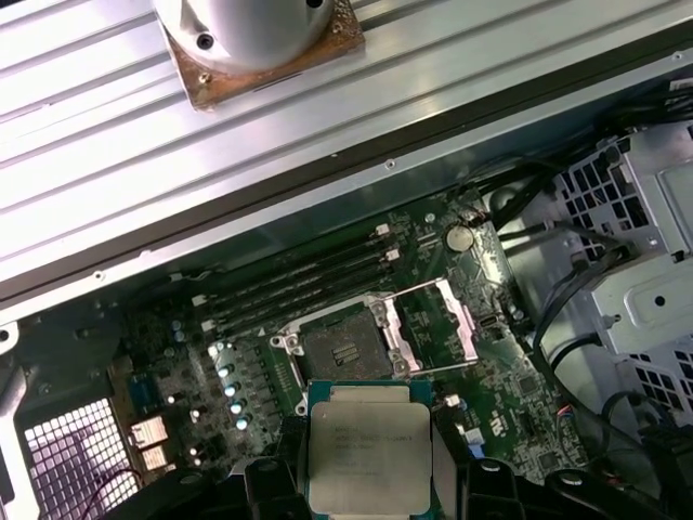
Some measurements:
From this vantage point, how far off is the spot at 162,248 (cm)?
18.8
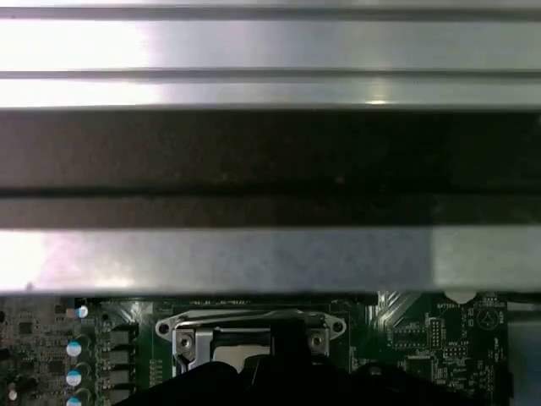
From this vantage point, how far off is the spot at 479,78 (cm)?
21.0
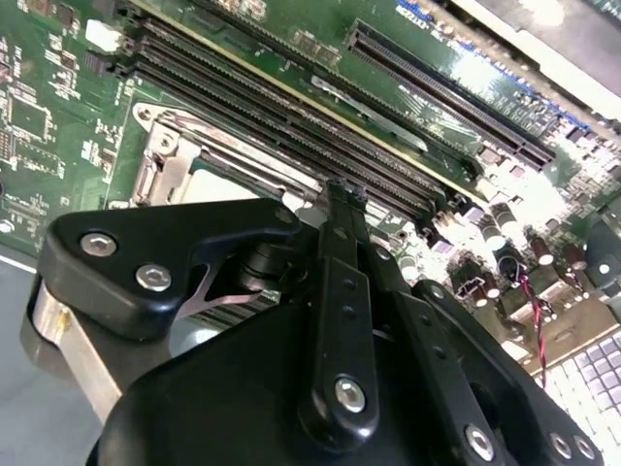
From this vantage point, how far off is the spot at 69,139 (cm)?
16.9
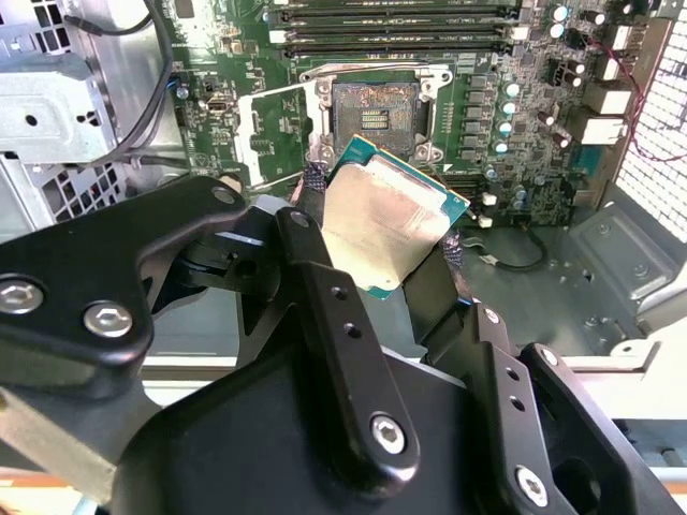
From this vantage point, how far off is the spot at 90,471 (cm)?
5.8
